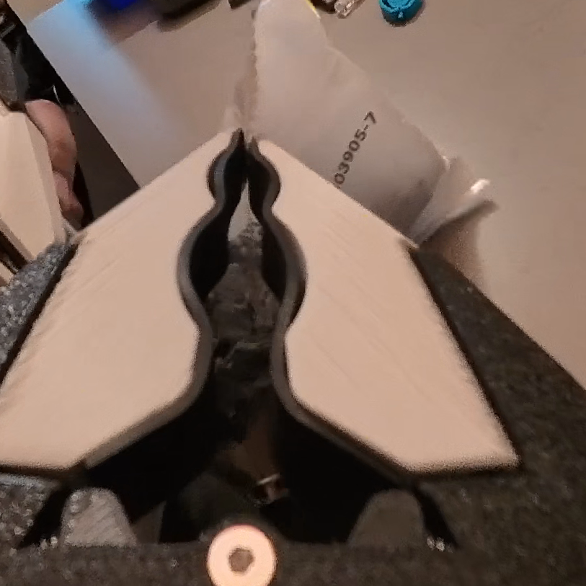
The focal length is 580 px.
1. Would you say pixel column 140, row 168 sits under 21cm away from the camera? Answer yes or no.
No.
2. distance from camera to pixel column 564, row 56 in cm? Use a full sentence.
Looking through the camera, pixel column 564, row 56 is about 26.6cm away.
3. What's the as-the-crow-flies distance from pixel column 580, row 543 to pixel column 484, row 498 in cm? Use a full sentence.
From pixel column 580, row 543 to pixel column 484, row 498 it is 0.9cm.
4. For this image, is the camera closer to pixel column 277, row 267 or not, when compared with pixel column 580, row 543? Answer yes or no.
No.
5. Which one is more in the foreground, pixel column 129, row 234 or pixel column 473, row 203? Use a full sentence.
In the comparison between pixel column 129, row 234 and pixel column 473, row 203, the closer to the camera is pixel column 129, row 234.
